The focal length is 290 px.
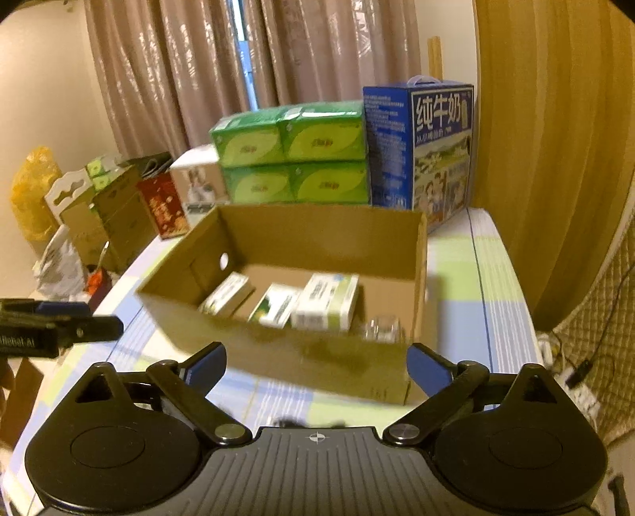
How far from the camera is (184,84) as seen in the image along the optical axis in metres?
1.20

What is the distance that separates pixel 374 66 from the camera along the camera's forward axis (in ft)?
3.42

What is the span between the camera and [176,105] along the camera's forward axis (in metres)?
1.30

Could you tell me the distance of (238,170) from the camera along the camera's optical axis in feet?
1.67

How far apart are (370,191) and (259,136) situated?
21.7 centimetres

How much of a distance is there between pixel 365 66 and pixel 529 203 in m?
0.94

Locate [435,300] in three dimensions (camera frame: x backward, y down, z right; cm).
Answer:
(-42.0, 4.1, 17.8)

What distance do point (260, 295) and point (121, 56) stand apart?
180.1 cm

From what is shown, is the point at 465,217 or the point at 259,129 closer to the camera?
the point at 259,129

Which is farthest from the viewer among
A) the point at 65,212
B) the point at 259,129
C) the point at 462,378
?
the point at 65,212

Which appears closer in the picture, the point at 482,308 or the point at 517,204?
the point at 482,308

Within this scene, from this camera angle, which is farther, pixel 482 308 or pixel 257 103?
pixel 257 103

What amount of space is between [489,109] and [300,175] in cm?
40.2

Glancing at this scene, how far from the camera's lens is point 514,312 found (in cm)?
37.3

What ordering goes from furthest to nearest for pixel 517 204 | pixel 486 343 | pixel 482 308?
pixel 517 204 > pixel 482 308 > pixel 486 343

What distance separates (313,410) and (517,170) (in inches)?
24.05

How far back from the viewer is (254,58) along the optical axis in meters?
1.09

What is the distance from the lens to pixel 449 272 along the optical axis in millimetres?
459

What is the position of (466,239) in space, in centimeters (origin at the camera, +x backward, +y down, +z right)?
(-51.9, -6.6, 28.9)

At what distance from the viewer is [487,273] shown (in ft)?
1.45

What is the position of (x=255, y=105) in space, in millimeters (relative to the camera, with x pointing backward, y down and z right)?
(-1267, -824, -303)

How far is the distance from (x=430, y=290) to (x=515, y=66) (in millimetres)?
477

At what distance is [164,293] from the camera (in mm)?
375
